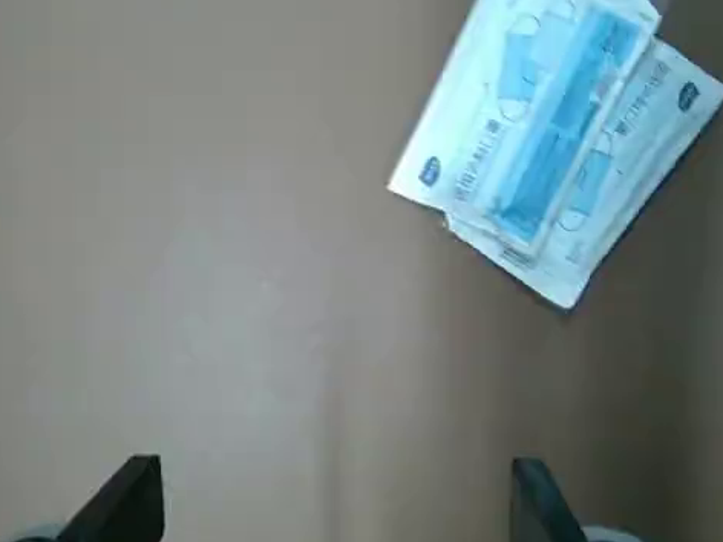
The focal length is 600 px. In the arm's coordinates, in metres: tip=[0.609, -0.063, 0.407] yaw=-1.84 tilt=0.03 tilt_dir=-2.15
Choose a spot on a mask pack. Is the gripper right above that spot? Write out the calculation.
Mask pack: at (553, 181)
Spot straight below the gripper: (359, 270)
Offset right in the image ≈ 0.173 m
Offset up in the image ≈ 0.081 m
Image right, in the arm's axes = (cos(yaw), sin(yaw)) = (cos(-1.84), sin(-1.84)) = (-0.266, -0.964)
Image up, in the arm's axes = (-sin(yaw), cos(yaw)) = (0.964, -0.266)
Move = offset right * image right + offset up * image up = 0.173 * (-0.266, -0.964) + 0.081 * (0.964, -0.266) = (0.032, -0.188) m
Target = tip + move = (0.609, -0.063) + (0.032, -0.188) = (0.641, -0.251) m
Distance to move = sqrt(0.032^2 + (-0.188)^2) = 0.191 m
Lined up (within 0.02 m)? 0.191 >= 0.02, so no
